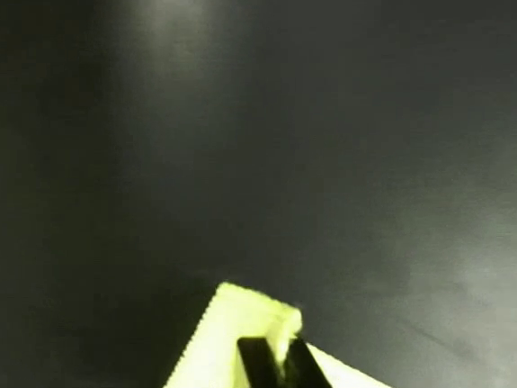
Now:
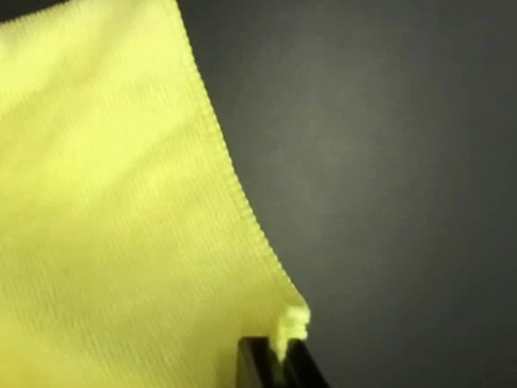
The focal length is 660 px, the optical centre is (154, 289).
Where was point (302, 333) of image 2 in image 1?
moved
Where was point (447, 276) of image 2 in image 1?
out of view
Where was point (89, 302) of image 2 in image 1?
out of view
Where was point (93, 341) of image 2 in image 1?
out of view
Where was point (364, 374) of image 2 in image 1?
out of view
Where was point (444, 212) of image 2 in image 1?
out of view
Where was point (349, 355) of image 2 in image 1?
out of view
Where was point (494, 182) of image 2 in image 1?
out of view
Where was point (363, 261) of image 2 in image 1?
out of view
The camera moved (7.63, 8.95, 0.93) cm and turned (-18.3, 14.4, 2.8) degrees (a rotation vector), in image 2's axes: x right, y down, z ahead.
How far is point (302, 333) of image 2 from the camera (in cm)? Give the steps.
In image 1: it moved, so can't triangulate
Depth by eye ~ 17.1 cm
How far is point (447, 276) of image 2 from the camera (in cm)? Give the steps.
In image 1: out of view, so can't triangulate
Depth by eye ~ 30.5 cm
